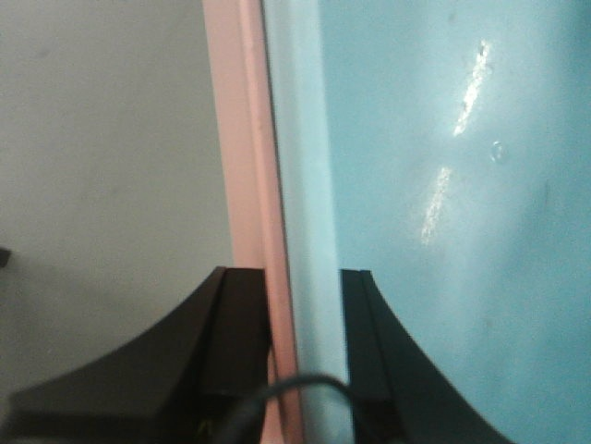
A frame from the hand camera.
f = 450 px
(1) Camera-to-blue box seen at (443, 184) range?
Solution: approx. 202 mm
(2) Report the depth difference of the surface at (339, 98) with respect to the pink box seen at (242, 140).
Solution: approx. 87 mm
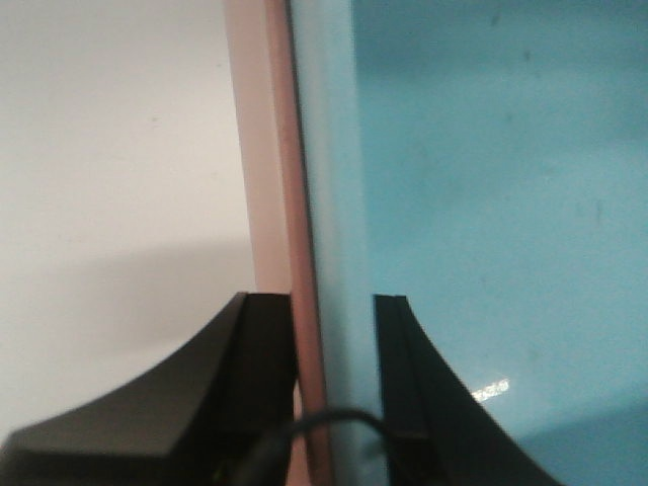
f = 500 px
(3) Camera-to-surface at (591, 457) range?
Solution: approx. 195 mm
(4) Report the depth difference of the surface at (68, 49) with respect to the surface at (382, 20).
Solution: approx. 152 mm
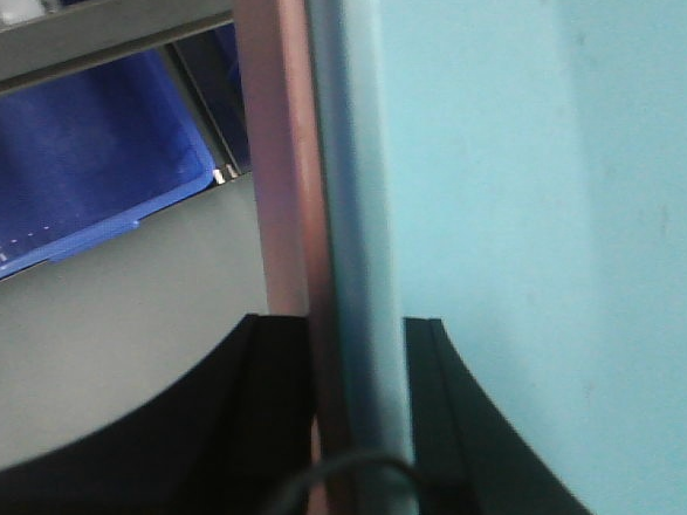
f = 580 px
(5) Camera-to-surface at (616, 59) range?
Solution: approx. 177 mm
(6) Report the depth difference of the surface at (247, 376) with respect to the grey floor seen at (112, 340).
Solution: approx. -923 mm
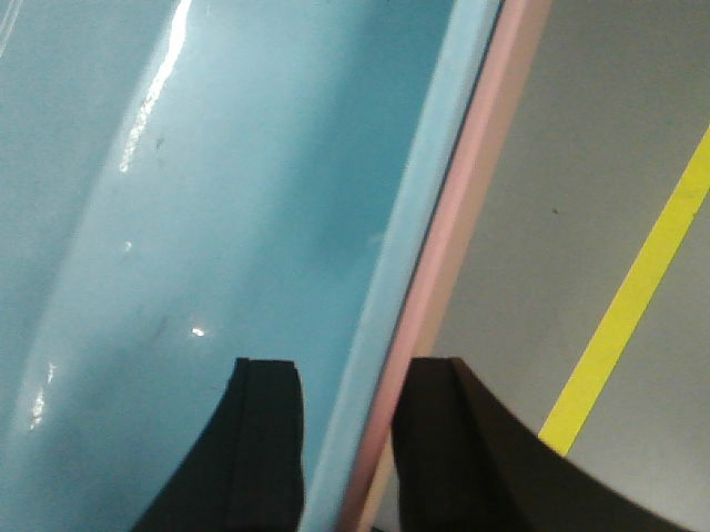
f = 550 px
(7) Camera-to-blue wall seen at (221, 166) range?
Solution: approx. 211 mm
